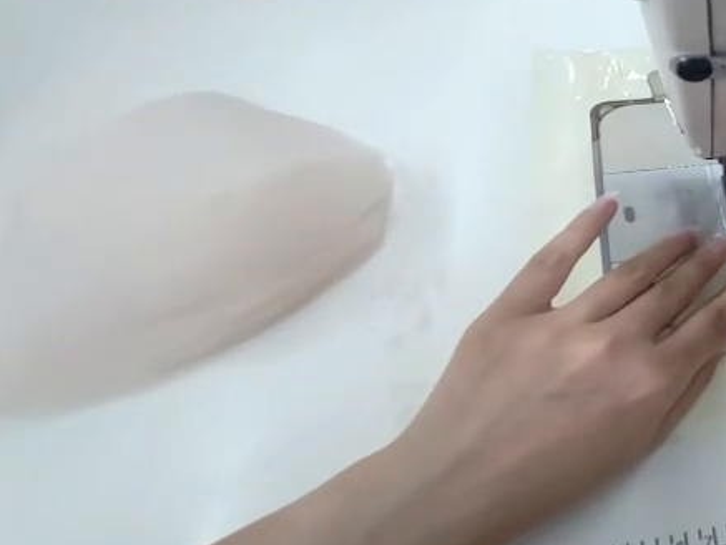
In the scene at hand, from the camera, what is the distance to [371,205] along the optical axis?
0.30 metres

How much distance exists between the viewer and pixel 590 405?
0.541ft

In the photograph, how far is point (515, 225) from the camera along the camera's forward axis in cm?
27.3

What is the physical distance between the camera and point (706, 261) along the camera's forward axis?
199mm

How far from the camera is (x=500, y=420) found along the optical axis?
0.18 meters

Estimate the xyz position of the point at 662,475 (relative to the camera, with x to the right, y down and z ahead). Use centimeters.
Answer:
(9.1, 10.4, 19.3)

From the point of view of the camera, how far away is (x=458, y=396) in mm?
191

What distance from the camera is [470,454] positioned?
0.18 metres

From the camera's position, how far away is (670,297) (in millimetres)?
186

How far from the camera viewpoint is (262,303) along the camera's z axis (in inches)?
11.36
